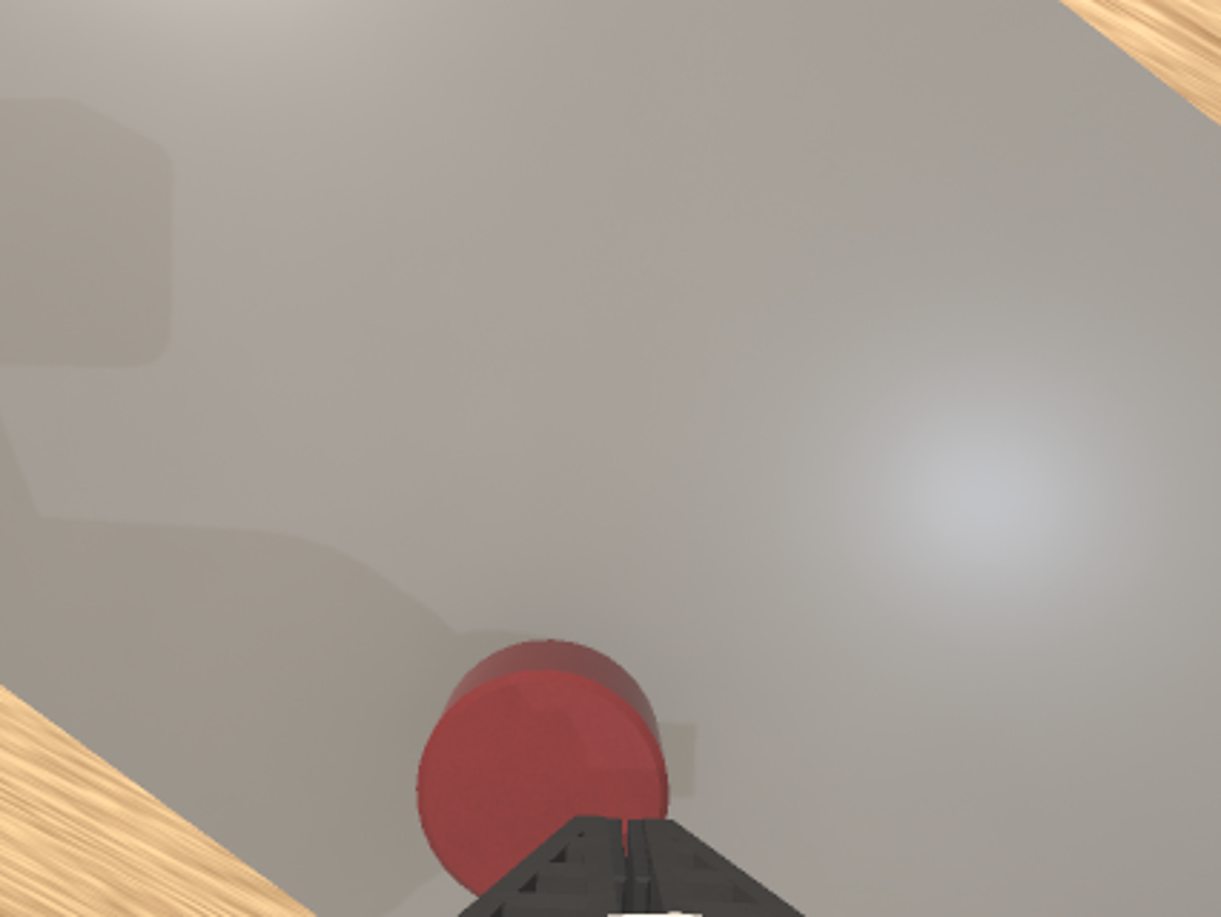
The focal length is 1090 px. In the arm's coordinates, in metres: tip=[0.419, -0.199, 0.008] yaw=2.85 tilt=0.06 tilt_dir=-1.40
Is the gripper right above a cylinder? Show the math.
Cylinder: pixel (537, 757)
Where the gripper would land: (617, 800)
Offset right in the image ≈ -0.012 m
Offset up in the image ≈ 0.007 m
Image right, in the arm's axes = (cos(yaw), sin(yaw)) = (cos(2.85), sin(2.85)) = (-0.958, 0.287)
Image up, in the arm's axes = (-sin(yaw), cos(yaw)) = (-0.287, -0.958)
Move = offset right × image right + offset up × image up = -0.012 × (-0.958, 0.287) + 0.007 × (-0.287, -0.958) = (0.009, -0.010) m
New position = tip + move = (0.419, -0.199) + (0.009, -0.010) = (0.428, -0.209) m
Length of the move = √(0.009² + (-0.010)²) = 0.013 m
Lined up (within 0.02 m)? 0.013 < 0.02, so yes
